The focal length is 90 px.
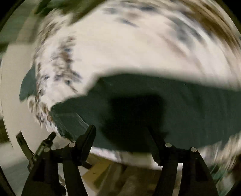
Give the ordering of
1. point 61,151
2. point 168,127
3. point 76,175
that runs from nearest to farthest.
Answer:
point 76,175 < point 61,151 < point 168,127

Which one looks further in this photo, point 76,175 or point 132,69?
point 132,69

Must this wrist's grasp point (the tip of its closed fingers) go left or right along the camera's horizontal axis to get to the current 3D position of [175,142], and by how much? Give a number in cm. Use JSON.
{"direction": "right", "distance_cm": 6.5}

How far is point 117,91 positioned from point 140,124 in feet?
0.142

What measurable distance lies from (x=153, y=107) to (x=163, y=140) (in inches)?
1.31

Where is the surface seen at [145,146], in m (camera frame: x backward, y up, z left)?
(-0.106, -0.058, -0.033)

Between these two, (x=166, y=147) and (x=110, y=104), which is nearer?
(x=166, y=147)

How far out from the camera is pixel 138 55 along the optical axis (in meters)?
0.070

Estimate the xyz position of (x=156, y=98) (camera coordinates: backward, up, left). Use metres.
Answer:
(-0.080, 0.003, -0.034)

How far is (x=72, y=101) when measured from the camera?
0.401ft

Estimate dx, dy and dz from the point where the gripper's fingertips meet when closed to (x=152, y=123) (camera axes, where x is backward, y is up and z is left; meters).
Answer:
(0.038, 0.014, -0.033)

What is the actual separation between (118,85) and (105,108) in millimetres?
33

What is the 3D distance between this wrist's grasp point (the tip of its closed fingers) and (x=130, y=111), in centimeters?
4.3

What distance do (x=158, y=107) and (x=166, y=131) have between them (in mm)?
31

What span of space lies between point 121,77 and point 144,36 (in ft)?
0.142

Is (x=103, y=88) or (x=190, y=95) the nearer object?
(x=190, y=95)

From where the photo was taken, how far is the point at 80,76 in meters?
0.101

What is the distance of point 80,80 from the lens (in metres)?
0.103

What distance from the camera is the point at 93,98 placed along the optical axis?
0.350ft

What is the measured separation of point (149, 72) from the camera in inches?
2.85

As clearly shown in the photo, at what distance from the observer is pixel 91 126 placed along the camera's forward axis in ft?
0.336

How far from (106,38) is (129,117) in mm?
86

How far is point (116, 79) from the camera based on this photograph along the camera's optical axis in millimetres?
87

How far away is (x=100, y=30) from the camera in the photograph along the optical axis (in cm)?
7.3

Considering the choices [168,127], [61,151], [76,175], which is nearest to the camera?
[76,175]

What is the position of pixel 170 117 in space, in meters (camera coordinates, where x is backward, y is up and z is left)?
(-0.082, -0.015, -0.049)
